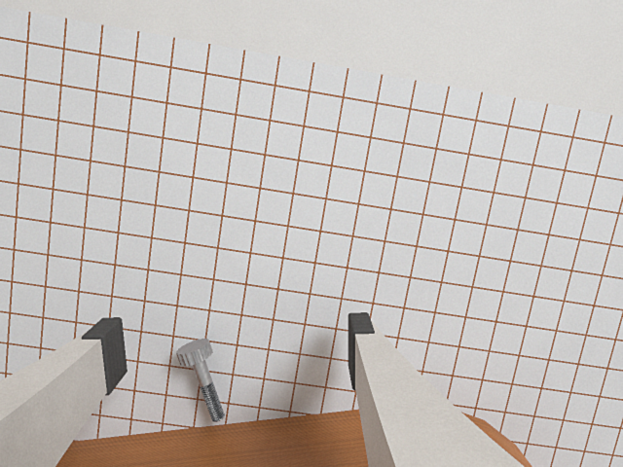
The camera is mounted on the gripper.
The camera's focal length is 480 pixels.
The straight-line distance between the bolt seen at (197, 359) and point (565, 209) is 14 centimetres.
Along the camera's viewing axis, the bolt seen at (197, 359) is 16 centimetres out.
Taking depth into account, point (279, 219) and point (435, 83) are 7 centimetres apart.
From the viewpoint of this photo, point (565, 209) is 17 centimetres away.
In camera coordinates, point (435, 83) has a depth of 16 centimetres.
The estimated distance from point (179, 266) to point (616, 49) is 17 centimetres.
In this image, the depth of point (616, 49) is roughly 16 centimetres.
